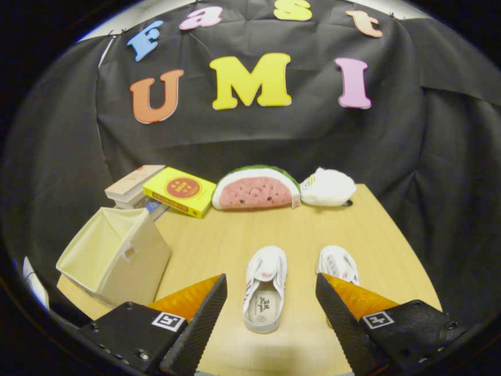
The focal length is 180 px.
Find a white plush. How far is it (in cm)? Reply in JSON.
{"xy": [327, 186], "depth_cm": 58.9}
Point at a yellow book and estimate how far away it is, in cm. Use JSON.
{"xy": [180, 191], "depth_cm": 60.7}
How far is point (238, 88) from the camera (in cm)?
65.3
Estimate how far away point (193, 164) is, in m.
0.828
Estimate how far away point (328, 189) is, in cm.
58.9
